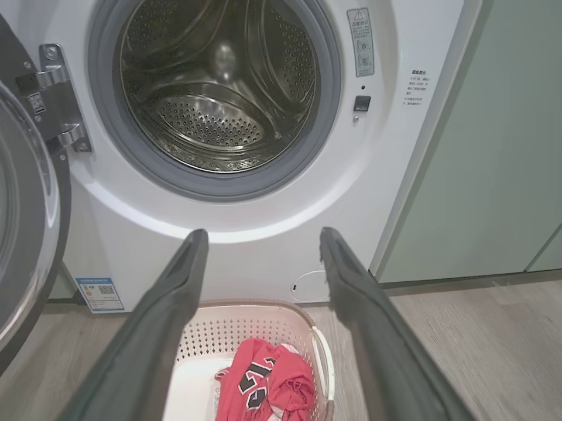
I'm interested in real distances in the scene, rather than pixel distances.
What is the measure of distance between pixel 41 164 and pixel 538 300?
1113mm

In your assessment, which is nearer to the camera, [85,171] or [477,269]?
[85,171]

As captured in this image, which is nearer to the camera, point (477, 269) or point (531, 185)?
point (531, 185)

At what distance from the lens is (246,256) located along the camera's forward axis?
56.7 cm

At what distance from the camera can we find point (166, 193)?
480mm

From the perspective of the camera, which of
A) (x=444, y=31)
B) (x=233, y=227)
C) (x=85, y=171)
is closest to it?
(x=444, y=31)

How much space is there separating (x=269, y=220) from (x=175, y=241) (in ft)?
0.573

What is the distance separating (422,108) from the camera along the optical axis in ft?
1.375

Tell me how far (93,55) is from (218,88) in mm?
401

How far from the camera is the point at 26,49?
31.6 centimetres

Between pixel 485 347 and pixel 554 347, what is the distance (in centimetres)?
17.9

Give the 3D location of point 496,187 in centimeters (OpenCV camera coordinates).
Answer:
(41.0, -4.3, 55.0)

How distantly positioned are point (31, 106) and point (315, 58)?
1.151 feet

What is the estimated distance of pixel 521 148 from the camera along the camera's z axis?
0.501m

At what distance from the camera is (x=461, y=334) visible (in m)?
0.693

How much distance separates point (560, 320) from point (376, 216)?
64.9 centimetres

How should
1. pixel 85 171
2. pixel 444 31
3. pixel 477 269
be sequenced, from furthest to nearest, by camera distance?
pixel 477 269 → pixel 85 171 → pixel 444 31

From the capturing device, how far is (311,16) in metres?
0.346

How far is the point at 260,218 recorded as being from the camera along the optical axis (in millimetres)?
537

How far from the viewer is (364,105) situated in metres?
0.425

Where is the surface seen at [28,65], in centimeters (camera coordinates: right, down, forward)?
(-28.0, -16.1, 29.5)

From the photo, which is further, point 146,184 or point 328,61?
point 146,184

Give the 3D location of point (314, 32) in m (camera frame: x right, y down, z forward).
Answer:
(0.042, -0.225, 0.357)
